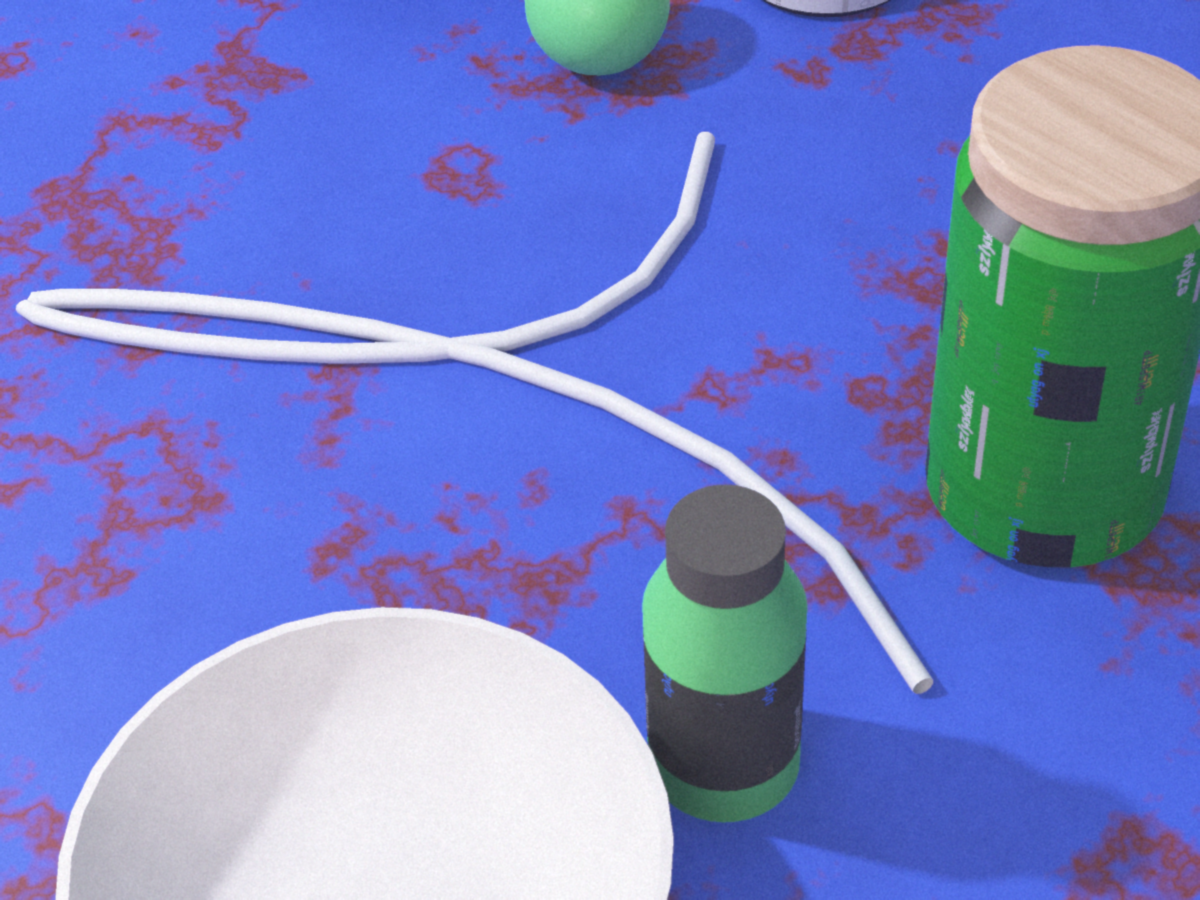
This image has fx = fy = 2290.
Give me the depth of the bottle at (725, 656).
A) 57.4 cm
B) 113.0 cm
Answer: A) 57.4 cm
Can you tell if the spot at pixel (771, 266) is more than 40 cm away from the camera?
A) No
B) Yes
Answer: B) Yes
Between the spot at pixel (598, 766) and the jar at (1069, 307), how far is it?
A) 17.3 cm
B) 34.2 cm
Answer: A) 17.3 cm
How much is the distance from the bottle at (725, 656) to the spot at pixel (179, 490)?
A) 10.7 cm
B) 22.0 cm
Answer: B) 22.0 cm
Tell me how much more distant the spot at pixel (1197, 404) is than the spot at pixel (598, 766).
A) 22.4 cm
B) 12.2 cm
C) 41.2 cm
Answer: B) 12.2 cm
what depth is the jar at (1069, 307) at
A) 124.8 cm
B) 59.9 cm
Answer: B) 59.9 cm
